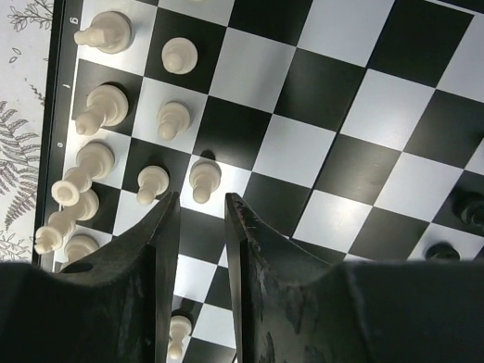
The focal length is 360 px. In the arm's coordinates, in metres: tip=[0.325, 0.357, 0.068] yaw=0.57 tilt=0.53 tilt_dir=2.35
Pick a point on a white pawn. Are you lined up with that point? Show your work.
White pawn: at (203, 179)
Spot straight below the gripper: (206, 180)
Gap right in the image ≈ -0.002 m
Gap up in the image ≈ -0.002 m
Image right, in the arm's axes = (cos(yaw), sin(yaw)) = (cos(0.57), sin(0.57)) = (0.842, 0.540)
Image up, in the arm's axes = (-sin(yaw), cos(yaw)) = (-0.540, 0.842)
Move = gap right · image right + gap up · image up = -0.002 · (0.842, 0.540) + (-0.002) · (-0.540, 0.842) = (-0.001, -0.003) m
New position = tip + move = (0.325, 0.357) + (-0.001, -0.003) = (0.324, 0.354) m
Length of the move = √((-0.001)² + (-0.003)²) = 0.003 m
Lined up (within 0.02 m)? 0.003 < 0.02, so yes
